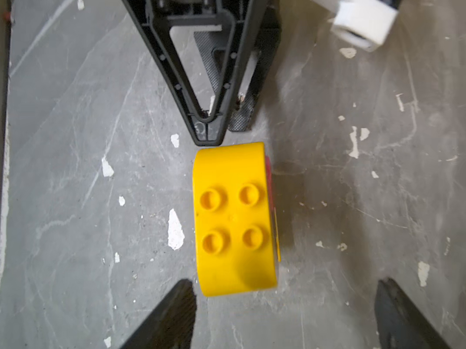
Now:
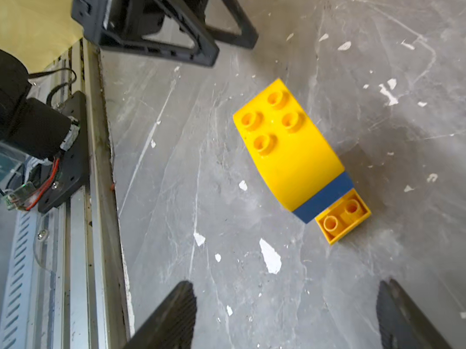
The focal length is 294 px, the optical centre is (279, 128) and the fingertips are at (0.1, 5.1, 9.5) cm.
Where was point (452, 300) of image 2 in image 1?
[301, 344]
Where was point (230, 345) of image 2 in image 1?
[107, 288]
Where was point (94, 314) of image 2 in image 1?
out of view
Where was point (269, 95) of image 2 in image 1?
[245, 185]
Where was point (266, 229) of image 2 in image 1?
[180, 202]
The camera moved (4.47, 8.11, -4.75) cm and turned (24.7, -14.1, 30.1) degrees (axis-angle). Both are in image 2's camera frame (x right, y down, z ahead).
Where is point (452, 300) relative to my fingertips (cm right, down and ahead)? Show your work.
Same point in image 1: (301, 344)
Lens distortion: small
With the camera's turn undone = (301, 344) rotated by (-24.7, 14.1, -30.1) degrees = (668, 601)
Parallax in y = 601 - 300 = 301 px
Pixels from centre = 601 - 128 = 473 px
Depth = (focal length × move down - pixels from centre × move ahead) / parallax = (294 × 8.11 - 473 × (-4.75)) / 301 = (2384.34 - (-2246.75)) / 301 = 4631.09 / 301 = 15.4 cm
Right of the camera ≈ 9.1 cm
Down from the camera ≈ 8.4 cm
Offset = (right, down, depth) - fingertips = (9.1, 8.4, 15.4) - (0.1, 5.1, 9.5) = (9.0, 3.3, 5.9) cm
Between the fingers? no
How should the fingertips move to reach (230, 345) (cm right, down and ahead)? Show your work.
Same point in image 1: (107, 288)
Lens distortion: small
With the camera's turn undone = (107, 288) rotated by (-24.7, 14.1, -30.1) degrees = (311, 575)
Parallax in y = 575 - 345 = 230 px
Pixels from centre = 575 - 128 = 447 px
Depth = (focal length × move down - pixels from centre × move ahead) / parallax = (294 × 8.11 - 447 × (-4.75)) / 230 = (2384.34 - (-2123.25)) / 230 = 4507.59 / 230 = 19.6 cm
Right of the camera ≈ -3.3 cm
Down from the camera ≈ 13.6 cm
Offset = (right, down, depth) - fingertips = (-3.3, 13.6, 19.6) - (0.1, 5.1, 9.5) = (-3.4, 8.5, 10.1) cm
Between the fingers? no
